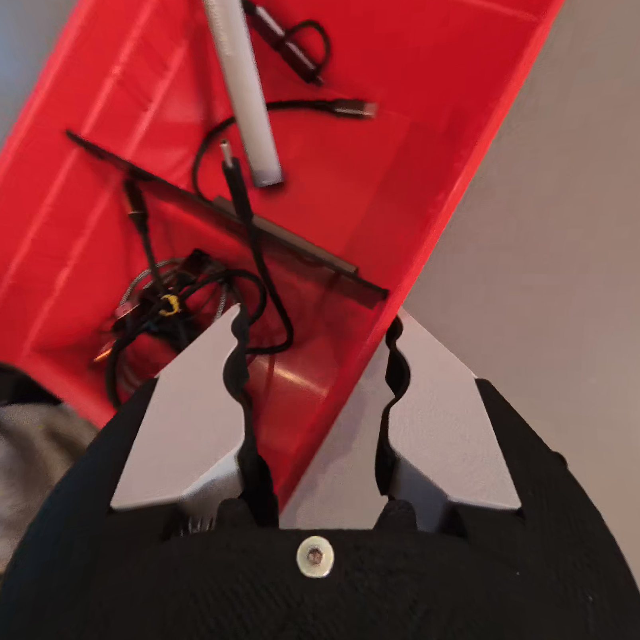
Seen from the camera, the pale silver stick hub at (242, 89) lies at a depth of 19.1 cm.
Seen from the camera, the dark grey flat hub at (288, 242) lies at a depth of 19.7 cm.
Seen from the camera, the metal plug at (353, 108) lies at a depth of 22.9 cm.
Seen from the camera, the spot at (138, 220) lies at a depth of 21.4 cm.
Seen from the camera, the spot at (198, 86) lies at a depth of 22.9 cm.
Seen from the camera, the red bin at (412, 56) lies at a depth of 18.9 cm.
